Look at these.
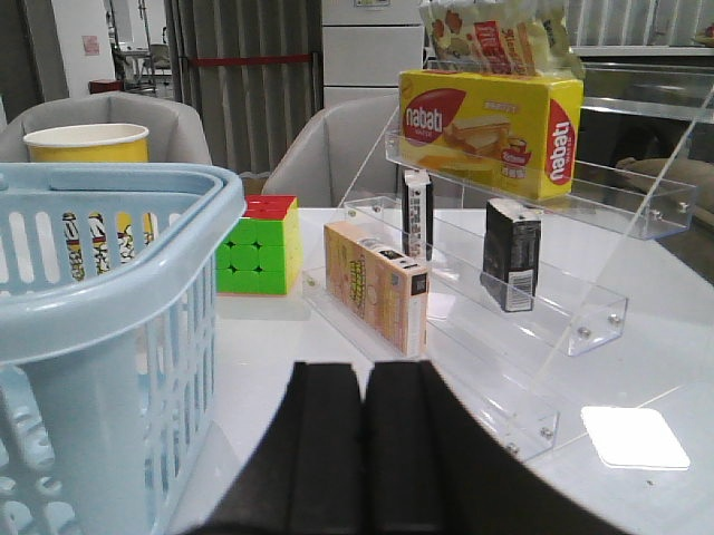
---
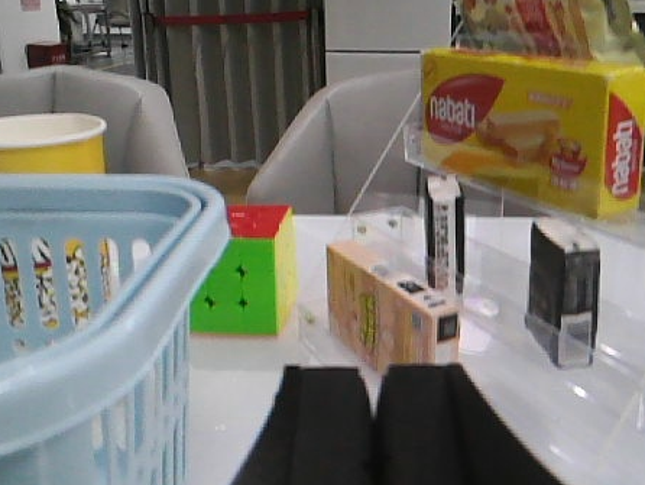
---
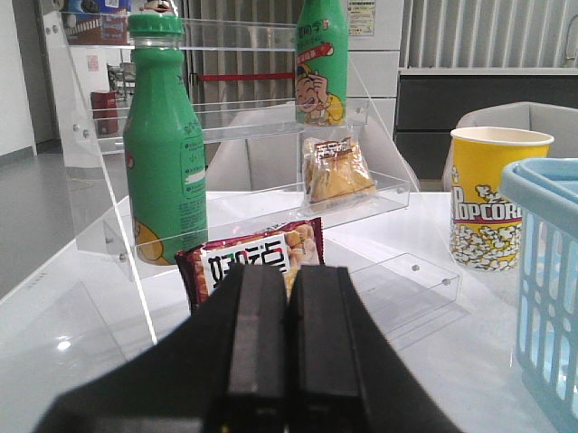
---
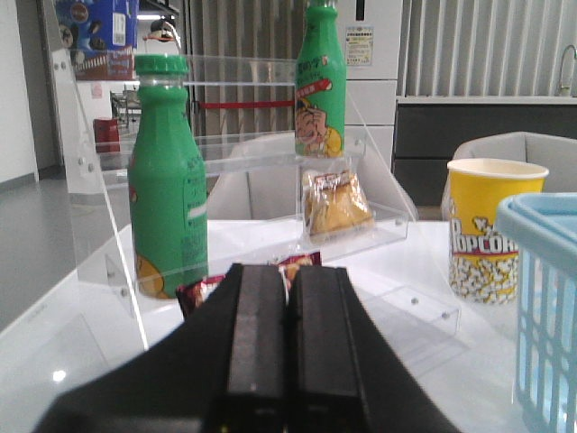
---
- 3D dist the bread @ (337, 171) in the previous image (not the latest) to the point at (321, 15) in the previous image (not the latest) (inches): 7.0
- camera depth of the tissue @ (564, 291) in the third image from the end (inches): 16.0
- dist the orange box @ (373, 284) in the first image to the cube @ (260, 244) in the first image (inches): 5.9
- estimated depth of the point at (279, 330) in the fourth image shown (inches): 3.4
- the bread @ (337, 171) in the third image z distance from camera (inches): 19.6
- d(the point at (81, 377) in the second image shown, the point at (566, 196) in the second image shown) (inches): 13.4
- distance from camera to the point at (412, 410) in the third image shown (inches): 2.7
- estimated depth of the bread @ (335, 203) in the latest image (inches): 20.0
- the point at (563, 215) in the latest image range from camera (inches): 15.8
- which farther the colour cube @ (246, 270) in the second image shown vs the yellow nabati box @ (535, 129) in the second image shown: colour cube
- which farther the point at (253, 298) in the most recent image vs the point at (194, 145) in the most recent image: point at (194, 145) in the most recent image
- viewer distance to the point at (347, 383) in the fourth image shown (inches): 2.8
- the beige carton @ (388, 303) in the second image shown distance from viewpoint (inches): 20.1
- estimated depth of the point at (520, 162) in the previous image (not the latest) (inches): 14.6
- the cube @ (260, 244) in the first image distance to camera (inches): 23.3
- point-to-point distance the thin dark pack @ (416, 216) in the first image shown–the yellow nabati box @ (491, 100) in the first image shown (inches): 4.6
